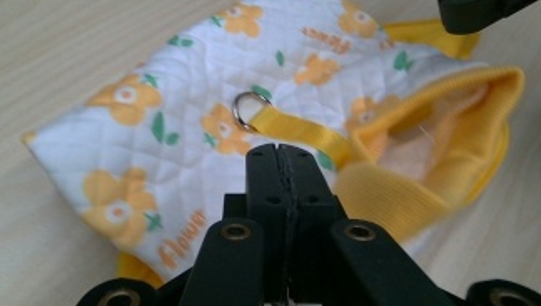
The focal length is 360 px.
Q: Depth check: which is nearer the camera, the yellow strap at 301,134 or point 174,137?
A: point 174,137
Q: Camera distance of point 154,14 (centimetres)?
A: 22 centimetres
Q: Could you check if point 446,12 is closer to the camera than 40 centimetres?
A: yes
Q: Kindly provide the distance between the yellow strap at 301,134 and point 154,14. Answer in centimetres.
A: 12 centimetres
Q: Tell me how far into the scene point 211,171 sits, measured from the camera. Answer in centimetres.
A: 17 centimetres
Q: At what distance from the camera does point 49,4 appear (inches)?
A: 8 inches
